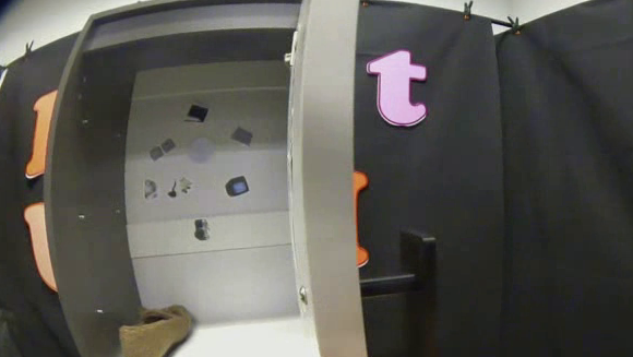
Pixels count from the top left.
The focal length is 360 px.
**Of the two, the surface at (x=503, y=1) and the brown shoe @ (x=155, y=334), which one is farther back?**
surface at (x=503, y=1)

